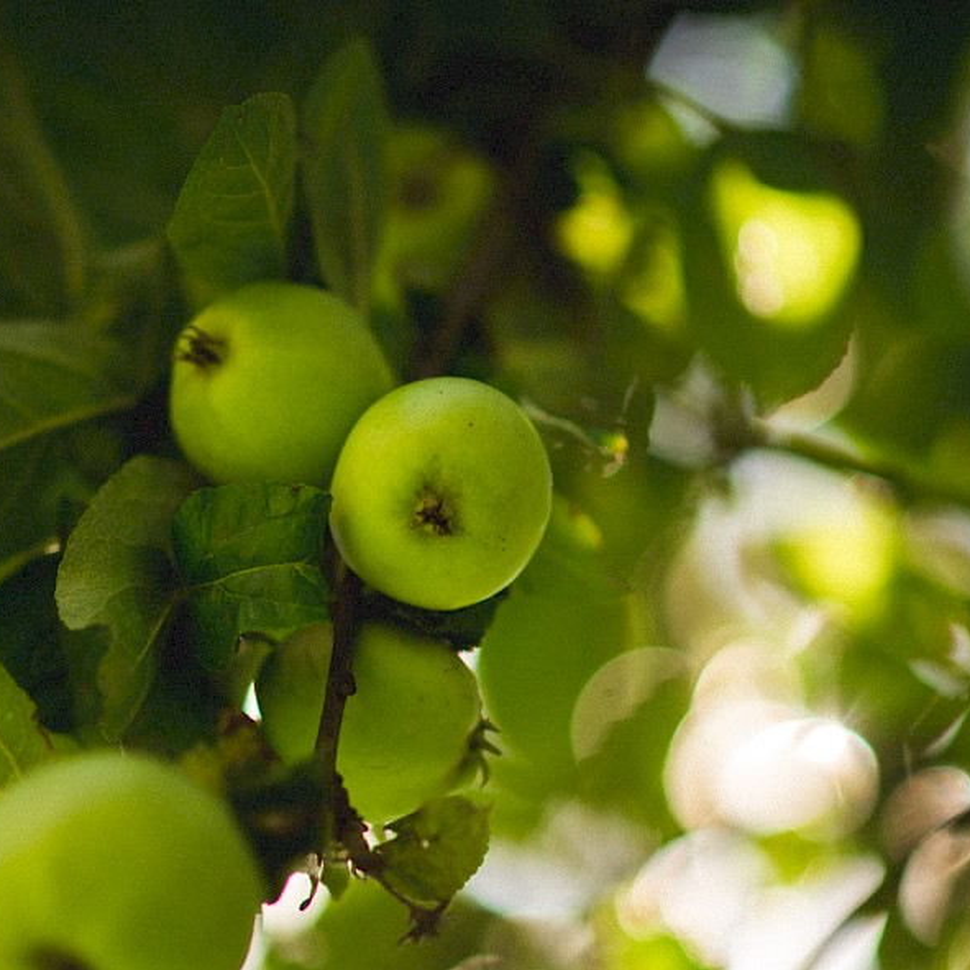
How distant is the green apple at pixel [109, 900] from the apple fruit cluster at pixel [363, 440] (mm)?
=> ~100 mm
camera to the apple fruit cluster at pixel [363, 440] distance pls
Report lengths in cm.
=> ~30.8 cm
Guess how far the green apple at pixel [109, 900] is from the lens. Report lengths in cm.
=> ~23.7 cm
